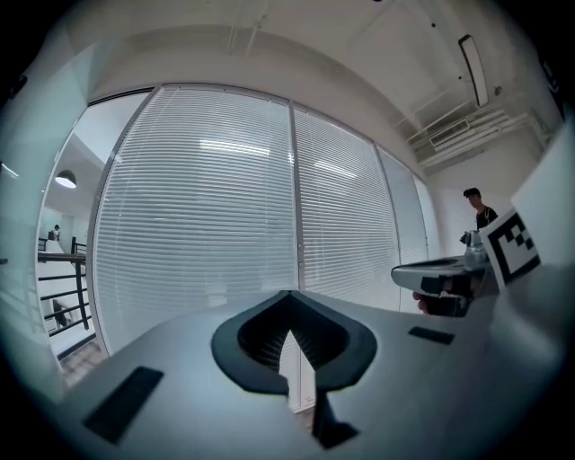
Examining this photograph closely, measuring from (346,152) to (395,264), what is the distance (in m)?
1.073

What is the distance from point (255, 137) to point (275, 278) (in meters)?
0.798

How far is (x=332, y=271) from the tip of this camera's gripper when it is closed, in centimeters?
70.3

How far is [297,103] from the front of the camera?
36.47 inches

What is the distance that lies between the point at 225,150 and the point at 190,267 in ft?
1.974

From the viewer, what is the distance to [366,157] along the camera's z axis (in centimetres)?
111.2

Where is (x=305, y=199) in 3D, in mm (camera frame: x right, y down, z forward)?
(101, -167, 756)

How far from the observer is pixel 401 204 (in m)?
1.214

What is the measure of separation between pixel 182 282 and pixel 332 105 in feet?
5.594

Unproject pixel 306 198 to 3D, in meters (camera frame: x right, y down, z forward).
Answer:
(0.107, -0.174, 0.760)

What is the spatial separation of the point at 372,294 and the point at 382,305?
0.186m

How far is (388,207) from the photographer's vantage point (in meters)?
1.096

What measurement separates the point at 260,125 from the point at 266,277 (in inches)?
35.40

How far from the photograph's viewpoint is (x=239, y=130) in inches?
26.46

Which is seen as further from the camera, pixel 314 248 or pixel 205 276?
pixel 314 248

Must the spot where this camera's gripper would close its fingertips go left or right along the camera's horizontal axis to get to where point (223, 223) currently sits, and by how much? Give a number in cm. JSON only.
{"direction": "left", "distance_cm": 30.2}

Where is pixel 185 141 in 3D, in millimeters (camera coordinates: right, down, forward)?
(-543, -462, 543)

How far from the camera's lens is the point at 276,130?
771mm

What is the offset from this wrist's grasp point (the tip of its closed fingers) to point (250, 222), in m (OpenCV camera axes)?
(-0.187, -0.082, 0.518)

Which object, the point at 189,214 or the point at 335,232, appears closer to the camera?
the point at 189,214

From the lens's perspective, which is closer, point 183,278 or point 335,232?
point 183,278

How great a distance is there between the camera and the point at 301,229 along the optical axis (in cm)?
70.7

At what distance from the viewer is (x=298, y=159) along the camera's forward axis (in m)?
0.792

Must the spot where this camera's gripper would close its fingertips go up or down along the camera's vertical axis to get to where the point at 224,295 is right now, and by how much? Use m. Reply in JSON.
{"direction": "down", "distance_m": 0.237}

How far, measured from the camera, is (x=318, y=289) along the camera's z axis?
0.685 m
